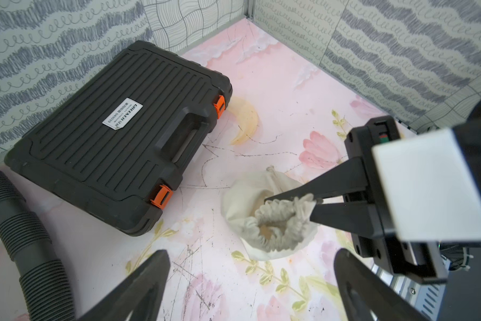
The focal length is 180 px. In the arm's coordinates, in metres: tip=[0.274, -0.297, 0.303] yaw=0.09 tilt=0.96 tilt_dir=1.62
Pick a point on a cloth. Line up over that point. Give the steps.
Cloth: pixel (273, 226)
Spot straight below the gripper: (242, 260)
Offset right in the image ≈ 0.019 m
Offset up in the image ≈ 0.020 m
Image right, in the arm's axes = (cos(yaw), sin(yaw)) = (cos(0.09), sin(0.09)) = (0.996, 0.090)
Image up, in the arm's axes = (-sin(yaw), cos(yaw)) = (-0.090, 0.996)
Move = offset right × image right + offset up × image up = 0.019 × (0.996, 0.090) + 0.020 × (-0.090, 0.996) = (0.017, 0.022) m
New position = tip + move = (0.274, -0.297) + (0.017, 0.022) = (0.291, -0.275) m
Distance to move = √(0.017² + 0.022²) = 0.028 m
Lined up before moving (within 0.02 m)? 0.028 ≥ 0.02, so no
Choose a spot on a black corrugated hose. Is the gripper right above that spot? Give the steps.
Black corrugated hose: pixel (50, 306)
Spot straight below the gripper: (242, 260)
Offset right in the image ≈ -0.282 m
Offset up in the image ≈ -0.056 m
Image right, in the arm's axes = (cos(yaw), sin(yaw)) = (cos(0.09), sin(0.09)) = (0.996, 0.090)
Image up, in the arm's axes = (-sin(yaw), cos(yaw)) = (-0.090, 0.996)
Move = offset right × image right + offset up × image up = -0.282 × (0.996, 0.090) + (-0.056) × (-0.090, 0.996) = (-0.276, -0.081) m
New position = tip + move = (0.274, -0.297) + (-0.276, -0.081) = (-0.002, -0.378) m
Distance to move = √((-0.276)² + (-0.081)²) = 0.288 m
Lined up (within 0.02 m)? 0.288 ≥ 0.02, so no
